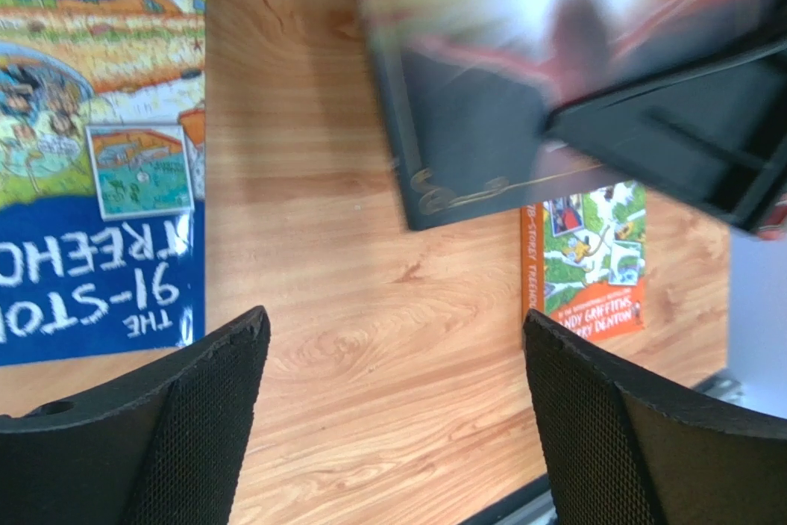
(1) What is the forward (approach-axis) distance from the jaw tips to the orange Treehouse book (centimetres)? Digits only.
Solution: 19.1
(2) Is the orange Treehouse book to the gripper's left or to its right?
Solution: right
